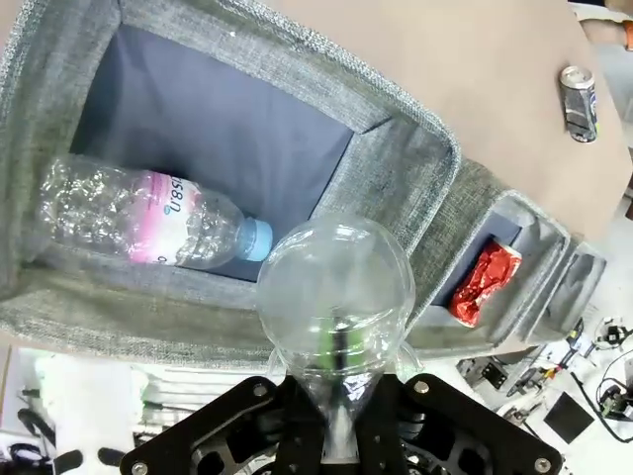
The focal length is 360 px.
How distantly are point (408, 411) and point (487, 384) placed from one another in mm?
2064

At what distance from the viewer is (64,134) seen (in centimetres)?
18.9

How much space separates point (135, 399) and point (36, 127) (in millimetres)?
429

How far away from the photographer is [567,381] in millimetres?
1917

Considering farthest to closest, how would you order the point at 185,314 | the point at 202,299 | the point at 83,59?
the point at 202,299 > the point at 185,314 > the point at 83,59

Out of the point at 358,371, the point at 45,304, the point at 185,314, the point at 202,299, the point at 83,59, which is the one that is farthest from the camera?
the point at 202,299

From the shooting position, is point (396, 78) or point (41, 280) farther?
point (396, 78)

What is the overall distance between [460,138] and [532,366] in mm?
1715

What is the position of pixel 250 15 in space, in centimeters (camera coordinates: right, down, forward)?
(-3.3, -10.8, 14.3)

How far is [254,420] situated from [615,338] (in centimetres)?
185.3

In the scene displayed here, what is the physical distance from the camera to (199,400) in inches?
23.41

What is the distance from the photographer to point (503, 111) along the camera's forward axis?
36.2 cm

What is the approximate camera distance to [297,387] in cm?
10.3

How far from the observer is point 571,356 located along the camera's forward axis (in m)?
1.470

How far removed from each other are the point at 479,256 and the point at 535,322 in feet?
0.679

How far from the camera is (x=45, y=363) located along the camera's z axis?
387 mm

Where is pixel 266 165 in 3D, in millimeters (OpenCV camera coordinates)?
(-42, -60, 271)

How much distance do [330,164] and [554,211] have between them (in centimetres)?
47.1

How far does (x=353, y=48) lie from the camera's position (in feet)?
0.840

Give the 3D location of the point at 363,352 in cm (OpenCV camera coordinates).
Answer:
(1.3, 3.4, 10.7)

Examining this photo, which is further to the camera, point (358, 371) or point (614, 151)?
point (614, 151)

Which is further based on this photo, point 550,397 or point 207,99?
point 550,397

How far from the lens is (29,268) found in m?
0.208
